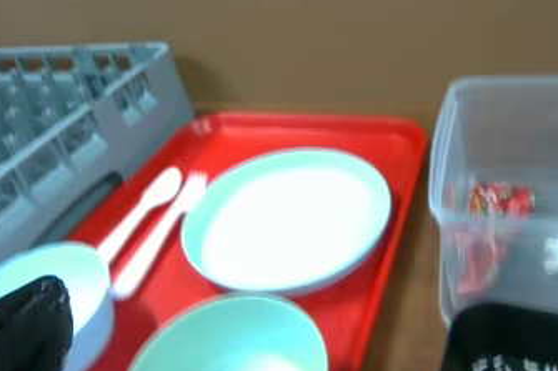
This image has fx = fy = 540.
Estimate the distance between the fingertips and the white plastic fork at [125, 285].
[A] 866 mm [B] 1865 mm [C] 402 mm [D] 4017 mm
[C] 402 mm

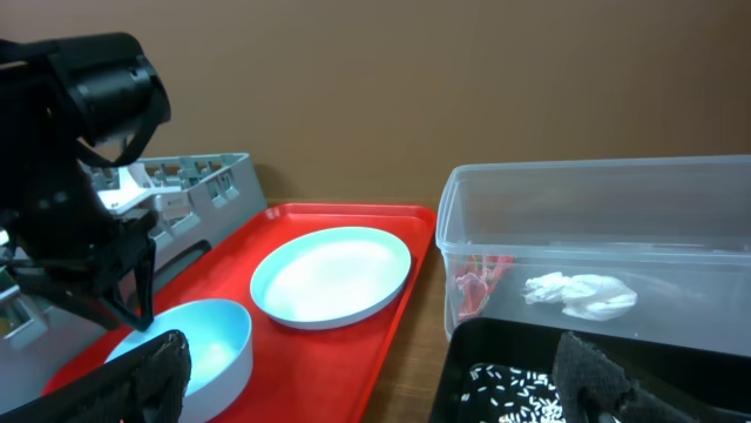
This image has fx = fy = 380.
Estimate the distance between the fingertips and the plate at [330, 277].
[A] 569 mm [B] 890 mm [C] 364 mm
[C] 364 mm

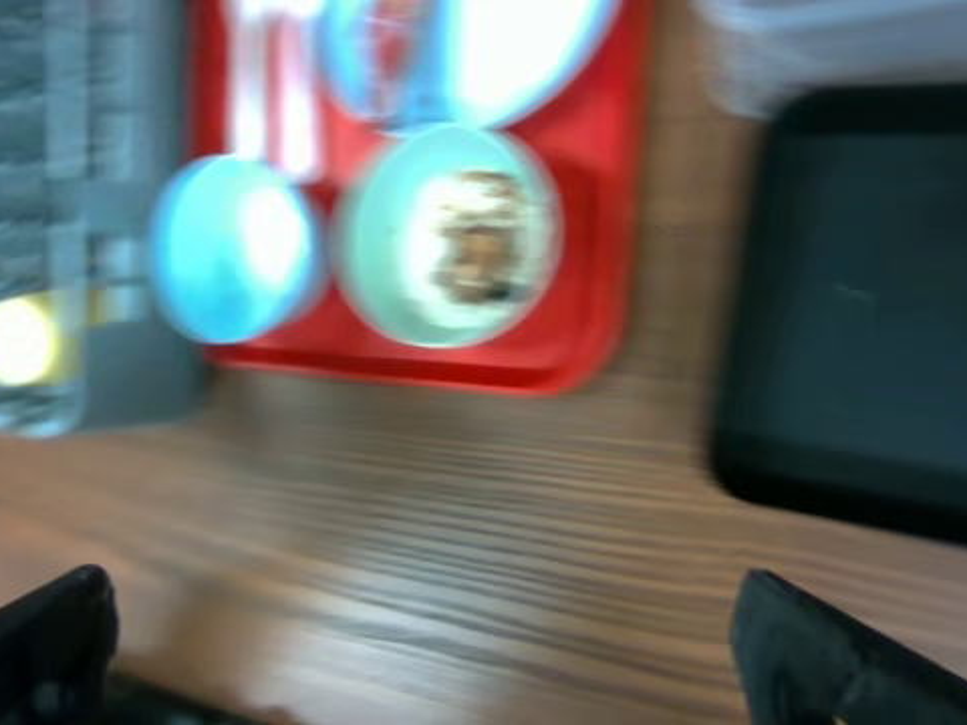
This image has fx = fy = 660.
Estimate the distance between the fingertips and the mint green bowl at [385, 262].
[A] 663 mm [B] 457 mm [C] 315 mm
[C] 315 mm

